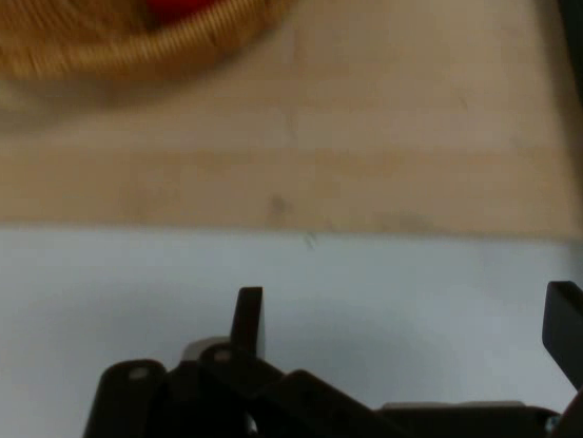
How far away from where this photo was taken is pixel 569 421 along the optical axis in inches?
4.09

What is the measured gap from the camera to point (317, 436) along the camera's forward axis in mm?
105

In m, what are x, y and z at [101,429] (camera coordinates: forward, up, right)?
(0.113, -0.037, -0.033)

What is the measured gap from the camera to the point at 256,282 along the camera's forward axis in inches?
13.98

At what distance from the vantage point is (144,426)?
0.113 metres

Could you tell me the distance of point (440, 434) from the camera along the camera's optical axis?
111mm

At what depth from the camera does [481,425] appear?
114mm

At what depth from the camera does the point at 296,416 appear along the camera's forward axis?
0.358ft

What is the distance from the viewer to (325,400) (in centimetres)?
11.3

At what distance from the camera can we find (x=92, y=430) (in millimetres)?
112
